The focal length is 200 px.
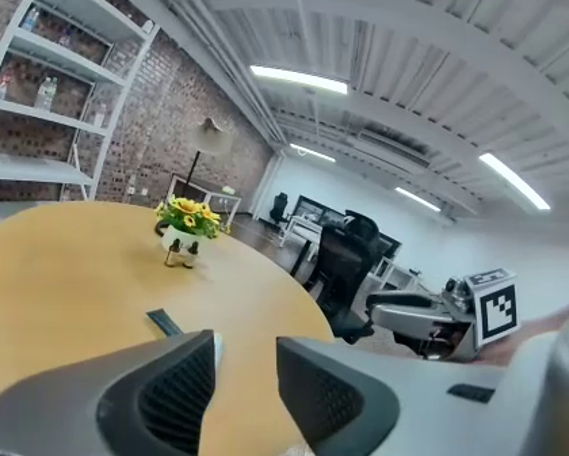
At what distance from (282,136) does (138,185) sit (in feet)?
12.784

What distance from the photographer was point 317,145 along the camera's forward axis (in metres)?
5.417

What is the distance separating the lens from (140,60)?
1092mm

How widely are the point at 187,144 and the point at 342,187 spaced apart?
399.9 centimetres

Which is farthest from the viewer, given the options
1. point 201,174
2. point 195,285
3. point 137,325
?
point 201,174

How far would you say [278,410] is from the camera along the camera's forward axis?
0.265 metres

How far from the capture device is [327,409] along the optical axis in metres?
0.065

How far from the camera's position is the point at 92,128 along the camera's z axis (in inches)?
39.84

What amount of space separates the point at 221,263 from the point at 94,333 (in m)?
0.484

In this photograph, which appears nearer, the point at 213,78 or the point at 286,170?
the point at 213,78

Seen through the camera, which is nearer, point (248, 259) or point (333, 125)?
point (248, 259)

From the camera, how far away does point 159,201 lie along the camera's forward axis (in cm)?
280.9

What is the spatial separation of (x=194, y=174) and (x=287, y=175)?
299.2 cm

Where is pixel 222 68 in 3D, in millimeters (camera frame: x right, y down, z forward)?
(-882, -2613, 2735)

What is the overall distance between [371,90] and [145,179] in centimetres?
350.1

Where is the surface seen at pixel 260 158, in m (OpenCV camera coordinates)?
(-0.659, -2.082, 5.891)

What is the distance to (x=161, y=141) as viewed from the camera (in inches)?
93.70

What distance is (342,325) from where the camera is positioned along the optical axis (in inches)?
49.80

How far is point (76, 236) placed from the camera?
36.0 cm

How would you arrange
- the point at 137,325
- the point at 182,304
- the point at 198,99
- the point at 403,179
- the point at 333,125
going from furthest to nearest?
the point at 403,179, the point at 333,125, the point at 198,99, the point at 182,304, the point at 137,325

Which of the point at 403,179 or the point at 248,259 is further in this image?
the point at 403,179

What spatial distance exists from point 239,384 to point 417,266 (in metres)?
6.444

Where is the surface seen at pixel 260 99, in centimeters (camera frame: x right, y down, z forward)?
(-35.5, -236.1, 341.1)
